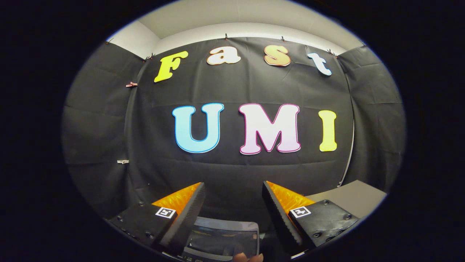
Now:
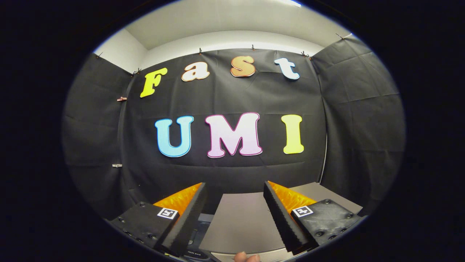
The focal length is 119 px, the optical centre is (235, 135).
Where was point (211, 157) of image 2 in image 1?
[244, 154]
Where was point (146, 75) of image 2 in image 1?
[161, 59]
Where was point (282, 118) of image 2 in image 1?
[319, 113]
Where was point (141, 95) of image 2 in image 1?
[155, 80]
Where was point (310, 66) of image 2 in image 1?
[337, 64]
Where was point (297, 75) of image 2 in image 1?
[329, 72]
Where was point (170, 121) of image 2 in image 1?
[192, 109]
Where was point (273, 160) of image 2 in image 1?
[309, 158]
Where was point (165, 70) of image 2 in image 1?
[185, 53]
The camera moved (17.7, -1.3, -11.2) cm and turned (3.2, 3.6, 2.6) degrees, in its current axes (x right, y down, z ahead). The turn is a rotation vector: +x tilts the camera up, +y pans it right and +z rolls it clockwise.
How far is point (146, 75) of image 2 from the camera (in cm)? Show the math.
Same point in image 1: (161, 59)
Lens distortion: too large to triangulate
Depth by eye ~ 86.2 cm
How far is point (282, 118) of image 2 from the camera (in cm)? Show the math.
Same point in image 1: (319, 113)
Lens distortion: too large to triangulate
Depth by eye ~ 78.2 cm
